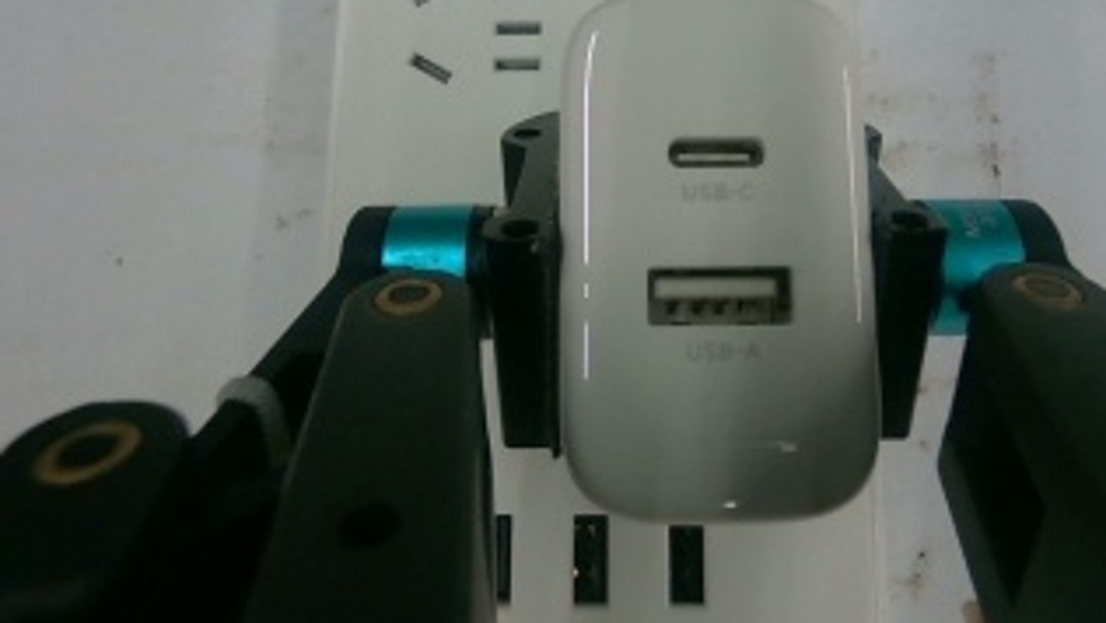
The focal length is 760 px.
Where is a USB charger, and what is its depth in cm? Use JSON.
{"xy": [719, 253], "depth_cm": 8.2}
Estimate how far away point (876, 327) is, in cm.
8.7
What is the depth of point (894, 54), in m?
0.16
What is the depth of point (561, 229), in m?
0.09
